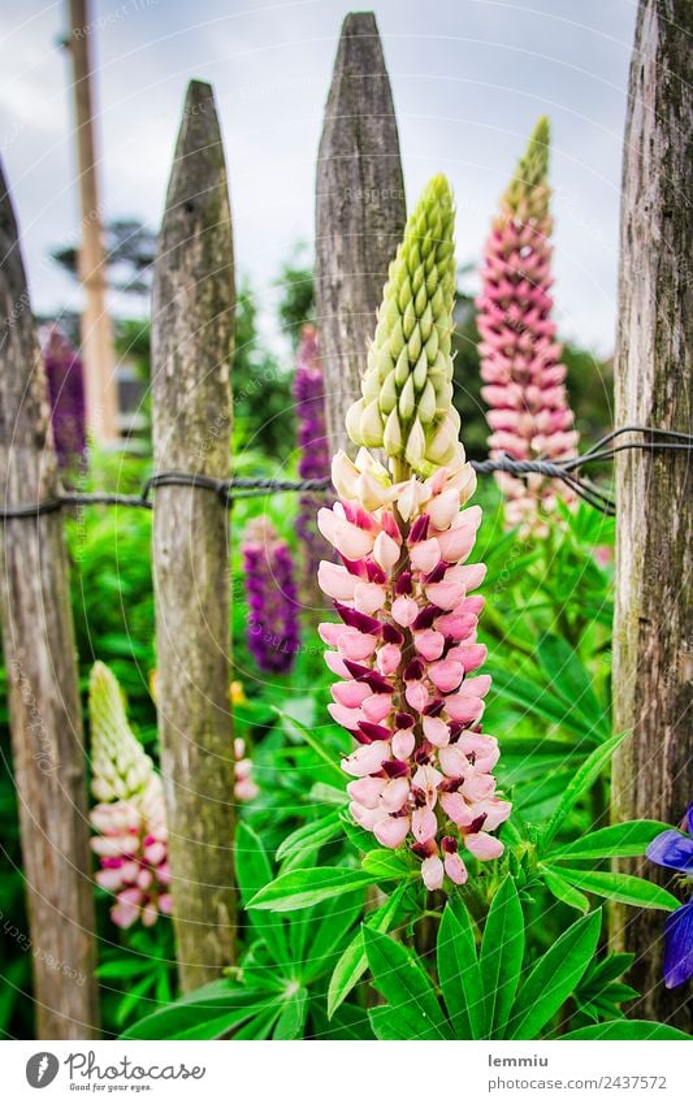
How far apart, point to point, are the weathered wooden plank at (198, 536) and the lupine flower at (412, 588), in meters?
approx 0.267 metres

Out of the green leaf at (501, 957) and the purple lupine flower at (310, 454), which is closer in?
It looks like the green leaf is nearer.

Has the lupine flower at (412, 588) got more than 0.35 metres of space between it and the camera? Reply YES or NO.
YES

